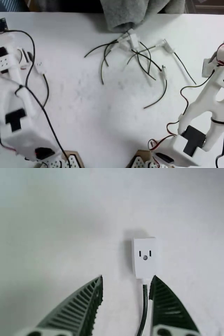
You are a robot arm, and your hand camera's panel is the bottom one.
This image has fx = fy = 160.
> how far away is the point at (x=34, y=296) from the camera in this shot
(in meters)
0.192 meters.
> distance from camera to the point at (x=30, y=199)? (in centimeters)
I'd estimate 18.5 centimeters.
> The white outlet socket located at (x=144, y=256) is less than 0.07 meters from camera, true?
Nope.
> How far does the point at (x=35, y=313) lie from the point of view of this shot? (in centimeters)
I'd say 19.3 centimeters.
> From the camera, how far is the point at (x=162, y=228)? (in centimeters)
The point at (x=162, y=228) sits about 18.5 centimeters away.
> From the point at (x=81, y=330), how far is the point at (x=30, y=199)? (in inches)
Close to 6.5 inches.
